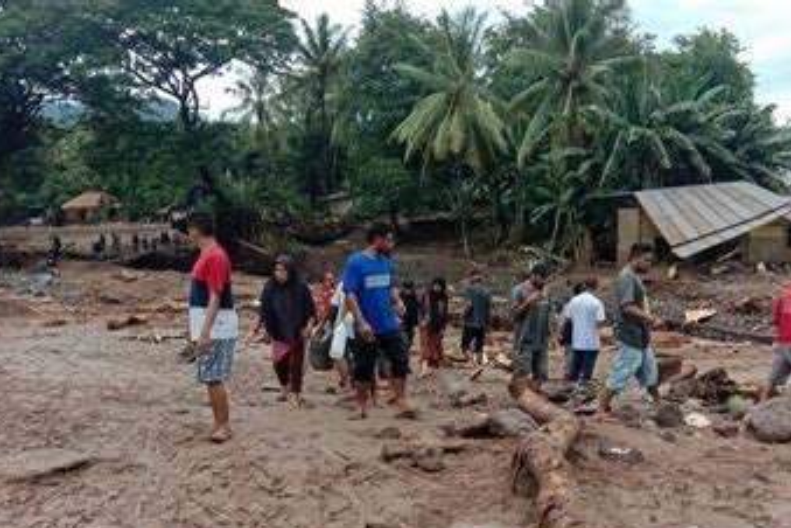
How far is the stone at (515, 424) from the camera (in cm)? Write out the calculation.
Endpoints: (487, 420), (536, 424)
Actual size ≈ 36.1 cm
Size in pixels = sqrt((536 - 487)^2 + (424 - 420)^2) = 49 px
Focal length ≈ 930 px
Distance = focal length * actual size / size in pixels = 930 * 36.1 / 49 = 685.2 cm
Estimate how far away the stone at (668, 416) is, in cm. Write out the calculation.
Endpoints: (651, 416), (684, 416)
Actual size ≈ 27.6 cm
Size in pixels = 684 - 651 = 33 px
Distance = focal length * actual size / size in pixels = 930 * 27.6 / 33 = 777.8 cm
